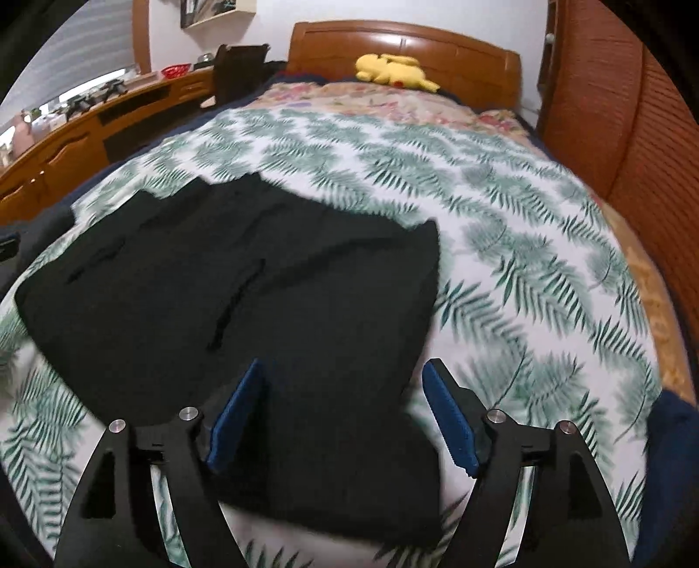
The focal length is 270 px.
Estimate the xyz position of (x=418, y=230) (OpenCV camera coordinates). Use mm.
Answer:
(88, -69, 297)

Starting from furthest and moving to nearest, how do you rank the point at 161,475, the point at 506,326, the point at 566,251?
the point at 566,251, the point at 506,326, the point at 161,475

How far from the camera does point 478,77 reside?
106.0cm

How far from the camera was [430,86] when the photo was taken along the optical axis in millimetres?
1086

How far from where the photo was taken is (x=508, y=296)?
0.806 ft

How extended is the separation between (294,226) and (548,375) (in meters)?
0.290

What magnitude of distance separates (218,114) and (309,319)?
1.065 m

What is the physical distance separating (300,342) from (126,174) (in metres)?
0.692

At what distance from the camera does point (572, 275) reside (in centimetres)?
25.9

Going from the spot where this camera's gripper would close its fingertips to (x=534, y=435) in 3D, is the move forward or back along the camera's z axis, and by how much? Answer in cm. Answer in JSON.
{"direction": "back", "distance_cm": 6.9}

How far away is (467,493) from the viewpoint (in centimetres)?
12.6

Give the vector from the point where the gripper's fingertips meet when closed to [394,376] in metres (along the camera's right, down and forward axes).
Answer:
(0.032, 0.019, 0.035)

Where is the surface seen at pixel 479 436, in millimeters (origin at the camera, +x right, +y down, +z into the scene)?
(41, 44, 64)

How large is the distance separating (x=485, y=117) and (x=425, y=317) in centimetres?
141.4

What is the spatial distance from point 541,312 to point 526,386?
0.318 ft

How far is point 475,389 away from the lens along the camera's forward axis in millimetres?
181

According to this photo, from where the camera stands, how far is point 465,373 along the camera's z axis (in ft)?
0.626

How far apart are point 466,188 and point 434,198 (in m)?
0.083

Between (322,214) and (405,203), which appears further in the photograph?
(405,203)

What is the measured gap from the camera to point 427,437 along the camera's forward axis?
0.495 feet

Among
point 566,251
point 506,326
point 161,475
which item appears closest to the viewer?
point 161,475

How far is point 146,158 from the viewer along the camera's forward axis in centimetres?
53.3

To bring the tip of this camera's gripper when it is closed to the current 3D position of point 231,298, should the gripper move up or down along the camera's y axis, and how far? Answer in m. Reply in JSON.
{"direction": "up", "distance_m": 0.030}

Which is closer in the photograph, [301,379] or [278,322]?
[301,379]

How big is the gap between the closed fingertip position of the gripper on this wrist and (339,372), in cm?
3.2

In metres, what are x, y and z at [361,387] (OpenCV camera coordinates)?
(0.011, 0.059, 0.154)
